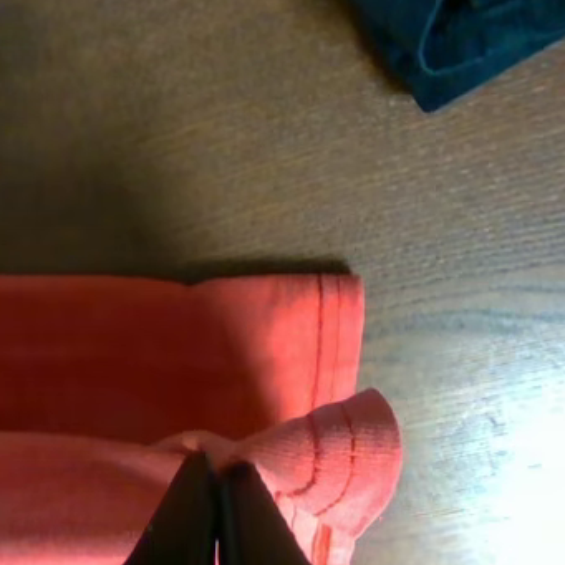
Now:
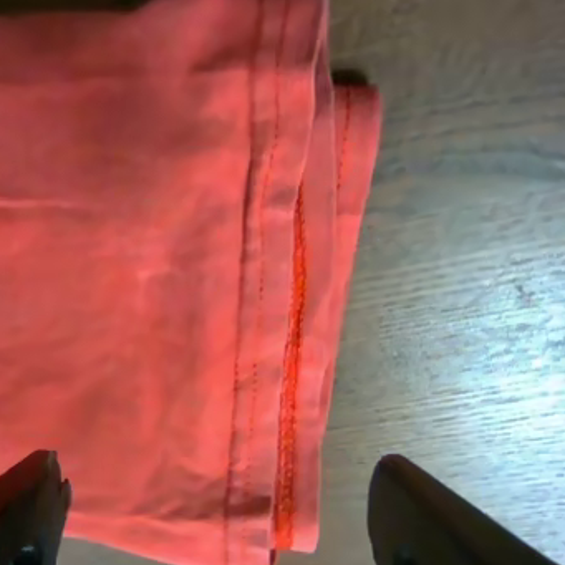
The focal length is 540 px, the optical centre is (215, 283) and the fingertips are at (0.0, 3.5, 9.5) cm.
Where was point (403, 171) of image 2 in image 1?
[385, 331]
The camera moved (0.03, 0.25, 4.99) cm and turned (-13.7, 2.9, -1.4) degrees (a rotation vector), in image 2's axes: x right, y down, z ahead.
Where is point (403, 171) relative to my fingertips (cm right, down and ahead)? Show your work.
Same point in image 1: (385, 331)
Lens distortion: small
Corrected for the turn = (385, 331) rotated by (13.7, -2.9, 1.4) degrees = (357, 205)
Shift in x = 357 − 403 = -46 px
Pixels from centre = 357 − 215 = 142 px
Depth = (focal length × move right − pixels from centre × move ahead) / shift = (540 × 0.03 − 142 × 4.99) / (-46) = (16.2 − 708.58) / (-46) = -692.38 / (-46) = 15.1 cm
Right of the camera = (x − centre x) × depth / focal length = (403 − 215) × 15.1 / 540 = 5.3 cm
Down from the camera = (y − centre y) × depth / focal length = (171 − 283) × 15.1 / 540 = -3.1 cm
From the fingertips = (right, down, depth) − fingertips = (5.3, -3.1, 15.1) − (0.0, 3.5, 9.5) = (5.3, -6.6, 5.6) cm
If I closed now, would that point be between the fingertips? no
